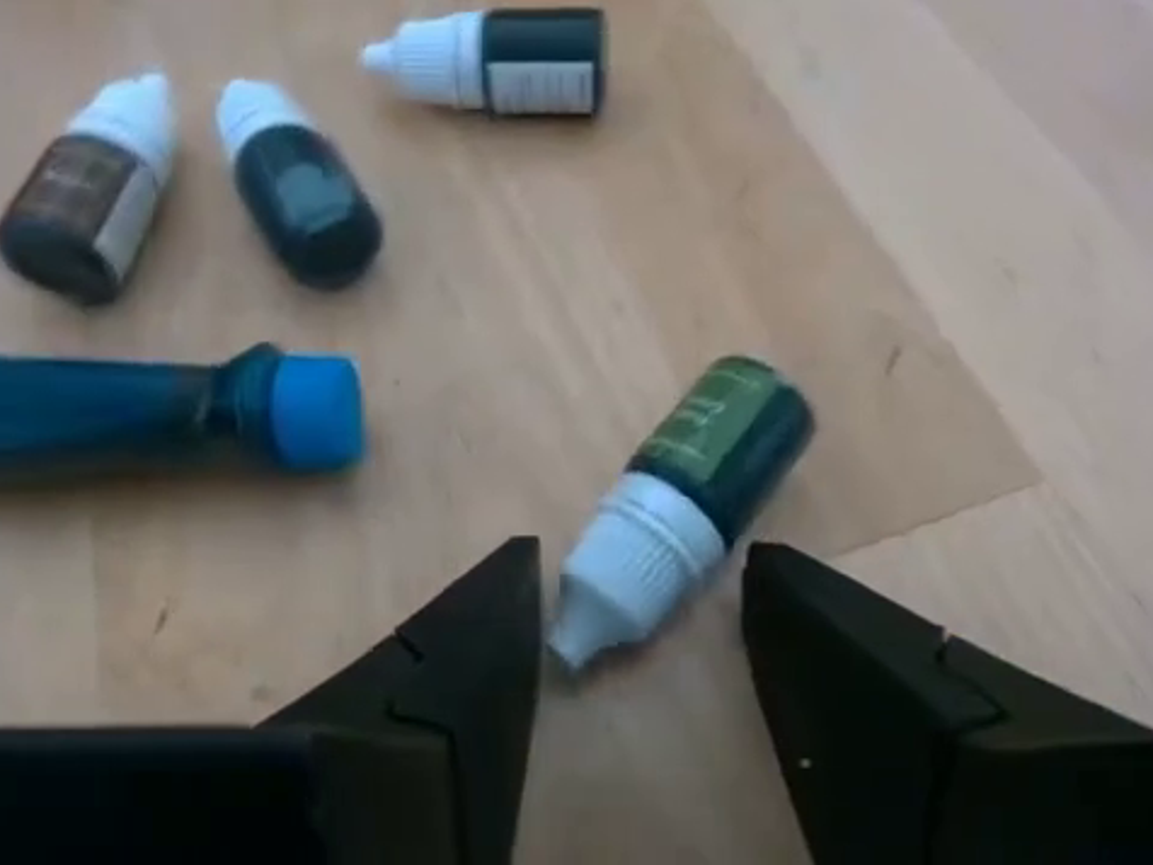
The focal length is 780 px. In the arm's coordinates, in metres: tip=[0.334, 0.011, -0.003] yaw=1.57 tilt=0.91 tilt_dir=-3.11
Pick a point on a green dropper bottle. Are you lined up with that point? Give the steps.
Green dropper bottle: pixel (693, 478)
Spot straight below the gripper: (639, 566)
Error right in the picture ≈ 0.008 m
Error up in the picture ≈ 0.008 m
Picture right, in the arm's axes = (cos(yaw), sin(yaw)) = (cos(1.57), sin(1.57)) = (0.001, 1.000)
Picture up, in the arm's axes = (-sin(yaw), cos(yaw)) = (-1.000, 0.001)
Move = error right * picture right + error up * picture up = 0.008 * (0.001, 1.000) + 0.008 * (-1.000, 0.001) = (-0.008, 0.008) m
New position = tip + move = (0.334, 0.011) + (-0.008, 0.008) = (0.326, 0.019) m
Length of the move = sqrt((-0.008)^2 + 0.008^2) = 0.011 m
Lined up (within 0.02 m)? 0.011 < 0.02, so yes
